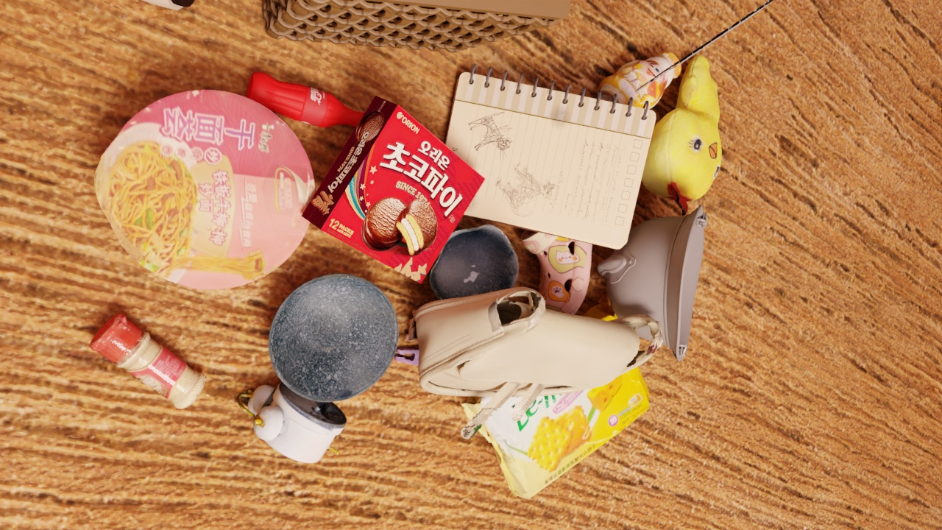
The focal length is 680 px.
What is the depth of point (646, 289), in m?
0.777
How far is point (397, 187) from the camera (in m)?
0.661
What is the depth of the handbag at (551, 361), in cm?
71.4
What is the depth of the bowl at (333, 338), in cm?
72.0
